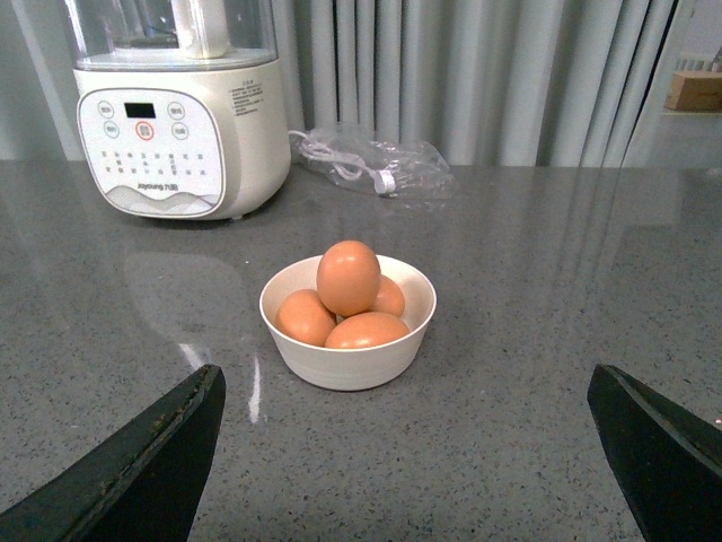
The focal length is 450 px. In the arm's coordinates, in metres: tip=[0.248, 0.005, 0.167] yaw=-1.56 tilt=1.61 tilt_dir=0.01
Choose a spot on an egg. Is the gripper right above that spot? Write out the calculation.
Egg: pixel (350, 278)
Going straight down, the gripper lands: below the image
Error right in the image ≈ -0.018 m
Error up in the image ≈ 0.171 m
Image right, in the arm's axes = (cos(yaw), sin(yaw)) = (cos(-1.56), sin(-1.56)) = (0.011, -1.000)
Image up, in the arm's axes = (-sin(yaw), cos(yaw)) = (1.000, 0.011)
Move = error right · image right + error up · image up = -0.018 · (0.011, -1.000) + 0.171 · (1.000, 0.011) = (0.171, 0.020) m
New position = tip + move = (0.248, 0.005) + (0.171, 0.020) = (0.419, 0.025) m
Length of the move = √(0.171² + 0.020²) = 0.172 m
Lined up (within 0.02 m)? 0.172 ≥ 0.02, so no
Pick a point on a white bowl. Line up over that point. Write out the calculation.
White bowl: pixel (337, 367)
Going straight down, the gripper lands: below the image
Error right in the image ≈ -0.027 m
Error up in the image ≈ 0.135 m
Image right, in the arm's axes = (cos(yaw), sin(yaw)) = (cos(-1.56), sin(-1.56)) = (0.011, -1.000)
Image up, in the arm's axes = (-sin(yaw), cos(yaw)) = (1.000, 0.011)
Move = error right · image right + error up · image up = -0.027 · (0.011, -1.000) + 0.135 · (1.000, 0.011) = (0.135, 0.028) m
New position = tip + move = (0.248, 0.005) + (0.135, 0.028) = (0.383, 0.033) m
Length of the move = √(0.135² + 0.028²) = 0.138 m
Lined up before the move (within 0.02 m)? 0.138 ≥ 0.02, so no
